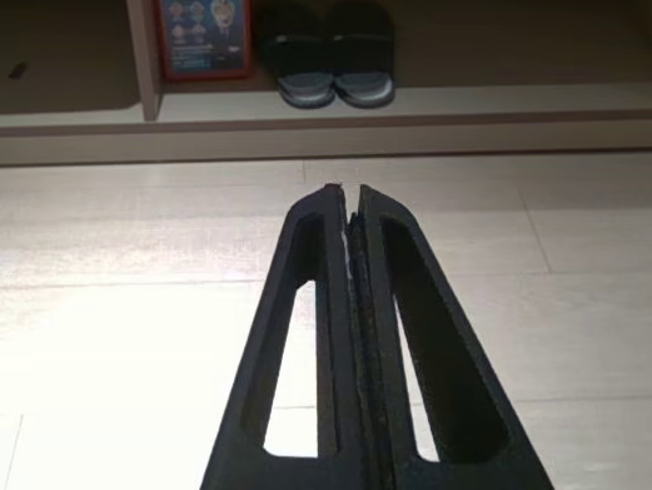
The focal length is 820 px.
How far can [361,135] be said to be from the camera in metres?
1.208

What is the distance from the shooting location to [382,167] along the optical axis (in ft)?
4.009

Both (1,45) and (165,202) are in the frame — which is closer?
(165,202)

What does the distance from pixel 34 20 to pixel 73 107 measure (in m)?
0.286

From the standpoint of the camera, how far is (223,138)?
3.901 ft

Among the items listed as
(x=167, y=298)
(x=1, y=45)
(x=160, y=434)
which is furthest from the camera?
(x=1, y=45)

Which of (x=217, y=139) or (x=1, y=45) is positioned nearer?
(x=217, y=139)

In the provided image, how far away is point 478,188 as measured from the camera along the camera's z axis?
1192mm

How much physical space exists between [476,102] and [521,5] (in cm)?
32.1

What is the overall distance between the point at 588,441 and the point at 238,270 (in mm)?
466

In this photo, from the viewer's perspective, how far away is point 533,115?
3.962 feet

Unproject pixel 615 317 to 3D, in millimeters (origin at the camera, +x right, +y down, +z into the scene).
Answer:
(354, 89, 1021)

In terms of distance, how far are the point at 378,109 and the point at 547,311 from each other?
0.384 metres

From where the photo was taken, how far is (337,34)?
4.213 feet

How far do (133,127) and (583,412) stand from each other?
2.336 ft

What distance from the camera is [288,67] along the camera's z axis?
1.223 meters

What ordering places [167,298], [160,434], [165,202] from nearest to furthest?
[160,434] < [167,298] < [165,202]

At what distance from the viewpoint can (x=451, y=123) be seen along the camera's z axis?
3.943 ft

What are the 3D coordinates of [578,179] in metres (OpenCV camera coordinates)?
(0.368, -0.096, 1.213)

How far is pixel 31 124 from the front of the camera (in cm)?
115.3

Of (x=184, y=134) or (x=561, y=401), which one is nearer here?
(x=561, y=401)

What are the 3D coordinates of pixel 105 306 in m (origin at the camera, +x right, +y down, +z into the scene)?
(-0.276, 0.076, 1.003)

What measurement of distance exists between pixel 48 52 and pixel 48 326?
0.537 m
